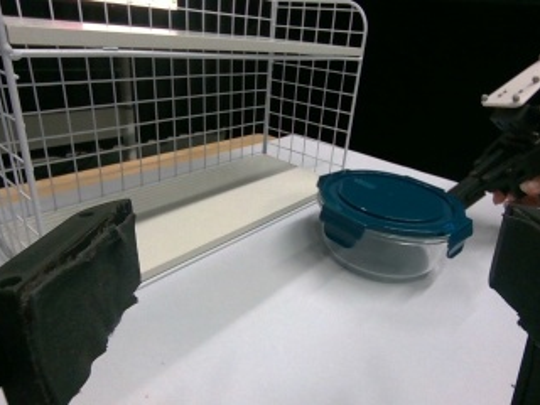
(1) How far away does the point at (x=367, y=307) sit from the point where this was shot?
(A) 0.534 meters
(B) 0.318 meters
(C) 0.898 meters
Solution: B
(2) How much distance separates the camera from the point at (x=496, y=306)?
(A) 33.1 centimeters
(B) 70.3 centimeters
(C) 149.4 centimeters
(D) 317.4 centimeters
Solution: A
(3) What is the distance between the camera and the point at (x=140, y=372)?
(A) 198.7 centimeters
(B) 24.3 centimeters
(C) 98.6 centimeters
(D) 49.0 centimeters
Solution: B
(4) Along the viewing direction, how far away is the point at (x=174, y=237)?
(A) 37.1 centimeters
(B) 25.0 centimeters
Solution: A
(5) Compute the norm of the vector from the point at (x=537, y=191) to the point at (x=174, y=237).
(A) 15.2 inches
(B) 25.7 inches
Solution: A
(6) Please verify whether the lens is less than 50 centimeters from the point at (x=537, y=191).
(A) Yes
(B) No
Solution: A
